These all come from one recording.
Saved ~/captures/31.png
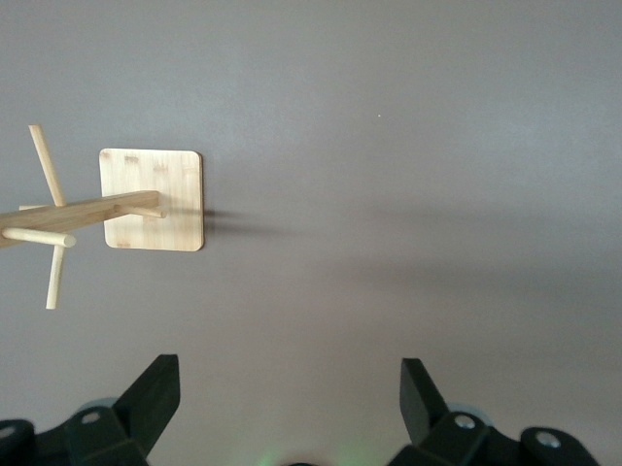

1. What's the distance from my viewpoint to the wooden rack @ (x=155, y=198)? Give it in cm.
58.1 centimetres
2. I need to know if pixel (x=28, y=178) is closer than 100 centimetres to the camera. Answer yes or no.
yes
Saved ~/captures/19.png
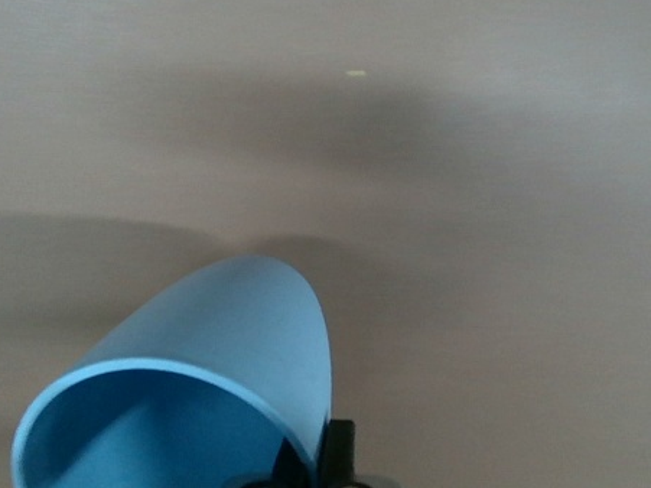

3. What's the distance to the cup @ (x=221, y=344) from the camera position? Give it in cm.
13.6 centimetres
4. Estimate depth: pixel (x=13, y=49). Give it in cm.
21.8 centimetres
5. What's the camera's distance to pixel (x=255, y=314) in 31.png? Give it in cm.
64.2 centimetres
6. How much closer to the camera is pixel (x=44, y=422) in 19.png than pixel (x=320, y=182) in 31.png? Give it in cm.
45.3 centimetres
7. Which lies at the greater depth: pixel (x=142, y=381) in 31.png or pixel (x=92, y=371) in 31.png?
pixel (x=92, y=371) in 31.png
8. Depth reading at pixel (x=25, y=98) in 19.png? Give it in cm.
22.3 centimetres
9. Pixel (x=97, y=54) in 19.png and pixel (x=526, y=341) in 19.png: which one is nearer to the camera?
pixel (x=97, y=54) in 19.png
